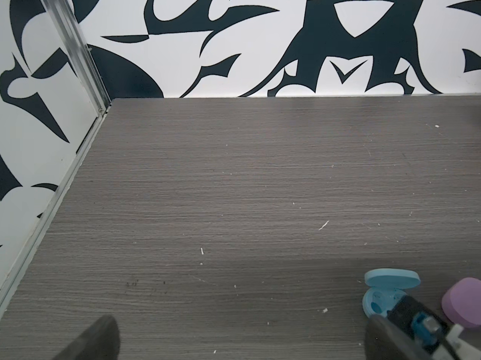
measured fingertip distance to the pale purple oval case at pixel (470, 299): 13.6 inches
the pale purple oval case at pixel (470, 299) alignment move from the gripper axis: 10.7 inches to the right, 6.1 inches down
